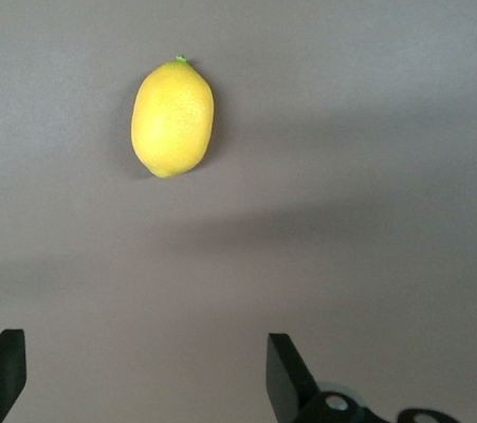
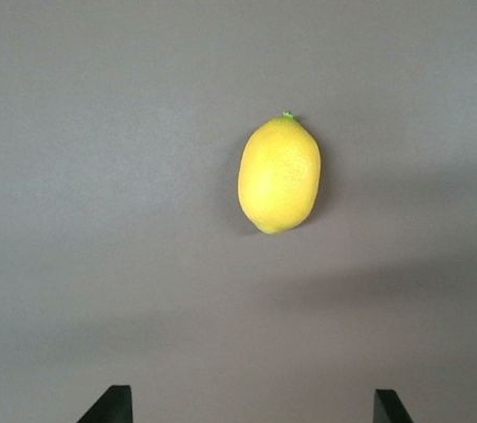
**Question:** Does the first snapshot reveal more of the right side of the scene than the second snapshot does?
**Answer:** Yes

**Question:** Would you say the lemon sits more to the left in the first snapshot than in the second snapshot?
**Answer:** Yes

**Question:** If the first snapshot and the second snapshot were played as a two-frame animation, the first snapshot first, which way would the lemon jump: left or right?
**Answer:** Right

